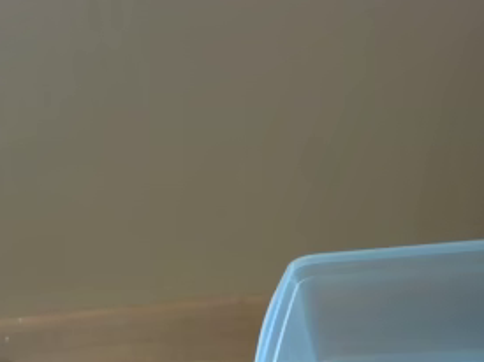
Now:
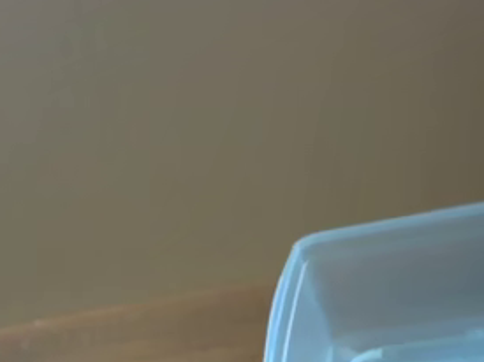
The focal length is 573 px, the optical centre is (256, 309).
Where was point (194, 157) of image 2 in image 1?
[196, 169]
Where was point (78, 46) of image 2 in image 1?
[92, 50]
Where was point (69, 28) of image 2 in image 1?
[85, 32]
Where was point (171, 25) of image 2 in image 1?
[186, 39]
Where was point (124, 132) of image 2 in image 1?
[128, 138]
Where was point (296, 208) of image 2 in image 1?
[291, 229]
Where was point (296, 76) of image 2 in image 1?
[304, 101]
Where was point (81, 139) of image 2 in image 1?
[86, 141]
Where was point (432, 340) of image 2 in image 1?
out of view
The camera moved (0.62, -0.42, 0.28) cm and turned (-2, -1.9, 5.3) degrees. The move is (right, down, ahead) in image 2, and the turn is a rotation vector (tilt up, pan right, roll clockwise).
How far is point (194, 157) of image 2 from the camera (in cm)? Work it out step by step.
Same point in image 1: (196, 169)
Lens distortion: small
Corrected for the turn = (196, 169) rotated by (2, 1.9, -5.3) degrees = (201, 153)
Parallax in x = 201 - 194 = 7 px, too small to triangulate
Depth: about 58.9 cm
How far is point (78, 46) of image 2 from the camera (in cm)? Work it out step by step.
Same point in image 1: (92, 50)
Lens distortion: small
Corrected for the turn = (92, 50) rotated by (2, 1.9, -5.3) degrees = (86, 44)
Parallax in x = 86 - 78 = 8 px, too small to triangulate
Depth: about 54.7 cm
